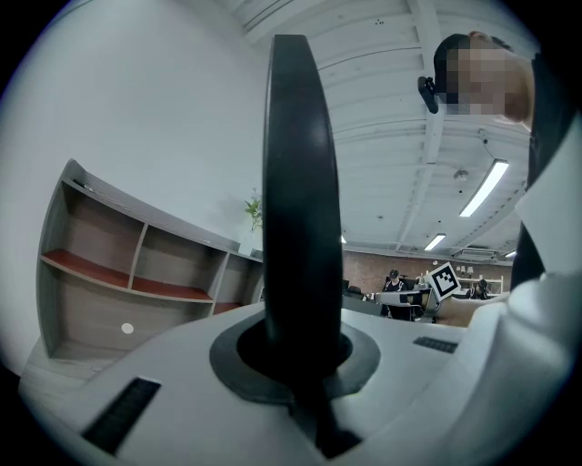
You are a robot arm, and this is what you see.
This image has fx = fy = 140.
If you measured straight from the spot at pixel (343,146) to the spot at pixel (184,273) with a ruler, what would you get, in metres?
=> roughly 2.07 metres
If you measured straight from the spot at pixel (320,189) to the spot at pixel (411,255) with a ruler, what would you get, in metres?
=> roughly 5.54 metres
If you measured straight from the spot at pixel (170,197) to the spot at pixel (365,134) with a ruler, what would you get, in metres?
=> roughly 1.93 metres
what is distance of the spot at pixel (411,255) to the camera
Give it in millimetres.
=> roughly 3736 millimetres
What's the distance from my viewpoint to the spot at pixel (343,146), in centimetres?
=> roughly 158 centimetres
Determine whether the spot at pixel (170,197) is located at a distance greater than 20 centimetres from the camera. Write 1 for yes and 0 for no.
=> 1
